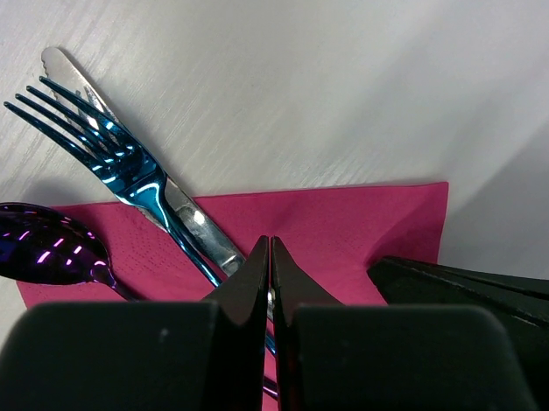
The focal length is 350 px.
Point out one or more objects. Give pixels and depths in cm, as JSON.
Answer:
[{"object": "blue-tinted fork", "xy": [109, 148], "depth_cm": 13.6}, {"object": "napkin", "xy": [345, 231], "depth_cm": 16.5}, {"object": "purple spoon", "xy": [48, 253], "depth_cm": 13.5}, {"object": "knife", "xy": [192, 222], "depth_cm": 15.4}]

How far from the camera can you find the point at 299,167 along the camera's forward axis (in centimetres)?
15.2

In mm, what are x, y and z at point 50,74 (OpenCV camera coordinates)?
(-85, -50, 129)

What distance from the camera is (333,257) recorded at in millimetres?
169

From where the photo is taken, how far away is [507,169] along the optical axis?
0.534 feet

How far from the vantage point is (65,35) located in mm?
125

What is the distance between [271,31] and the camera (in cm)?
13.2

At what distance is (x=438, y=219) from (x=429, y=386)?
15.4 cm

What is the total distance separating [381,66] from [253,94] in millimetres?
54

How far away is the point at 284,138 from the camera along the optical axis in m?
0.147

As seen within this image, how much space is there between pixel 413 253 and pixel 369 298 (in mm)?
33

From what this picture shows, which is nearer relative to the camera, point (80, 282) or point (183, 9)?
point (183, 9)

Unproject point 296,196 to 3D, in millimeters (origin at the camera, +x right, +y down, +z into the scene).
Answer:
(10, -4, 156)

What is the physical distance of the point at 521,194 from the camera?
169mm

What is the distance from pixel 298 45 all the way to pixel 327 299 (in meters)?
0.099

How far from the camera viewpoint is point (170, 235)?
154 mm
